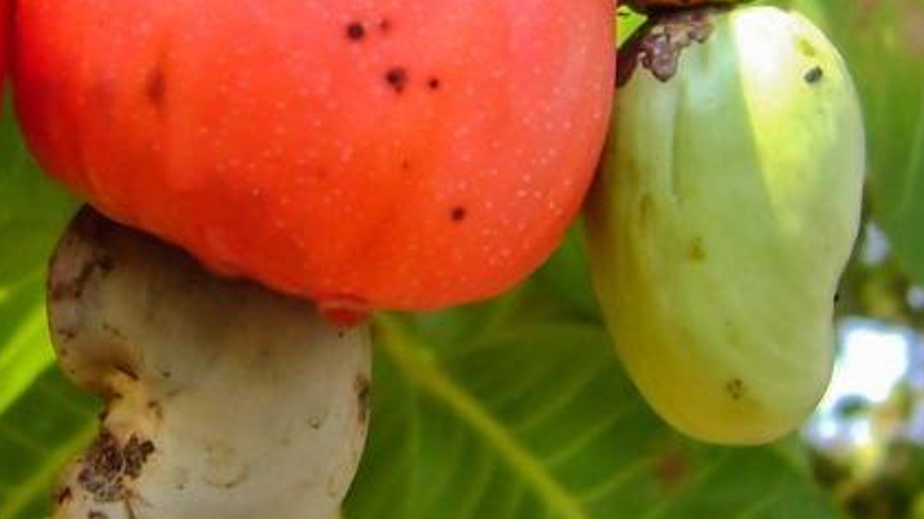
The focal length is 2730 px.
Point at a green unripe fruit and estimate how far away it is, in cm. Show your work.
Pixel: (729, 216)
Endpoints: (718, 438), (733, 12)
Size in pixels = sqrt((733 - 718)**2 + (438 - 12)**2) = 426 px
Actual size ~ 3.8 cm
Distance from the camera = focal length * actual size / size in pixels = 2730 * 3.8 / 426 = 24.4 cm
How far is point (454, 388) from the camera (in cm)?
37.6
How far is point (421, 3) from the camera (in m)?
0.22
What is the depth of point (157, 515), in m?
0.24
